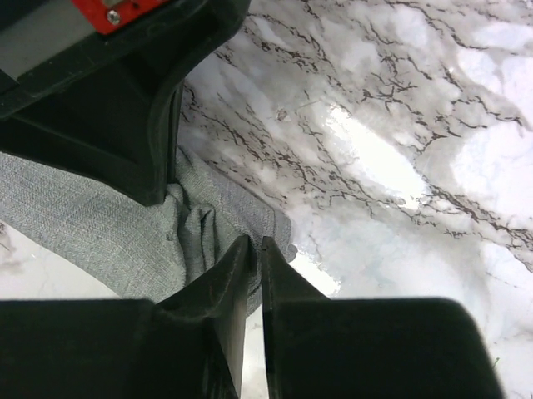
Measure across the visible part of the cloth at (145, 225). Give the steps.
Actual span ~ 14.0 cm
Opposite edges: (16, 229), (289, 221)
Span in pixels = sqrt((289 - 16)**2 + (229 - 221)**2) = 273 px
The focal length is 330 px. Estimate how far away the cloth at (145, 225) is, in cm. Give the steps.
Distance = focal length * actual span / span in pixels = 330 * 14.0 / 273 = 16.9 cm
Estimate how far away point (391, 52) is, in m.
0.15
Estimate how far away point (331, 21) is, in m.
0.15
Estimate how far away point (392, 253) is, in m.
0.18
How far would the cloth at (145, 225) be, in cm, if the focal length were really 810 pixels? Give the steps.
Distance = focal length * actual span / span in pixels = 810 * 14.0 / 273 = 41.5 cm
